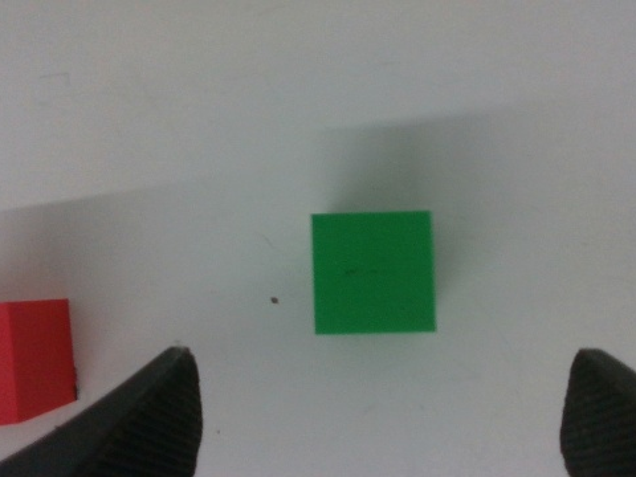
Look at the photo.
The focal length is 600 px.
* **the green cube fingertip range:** 127mm
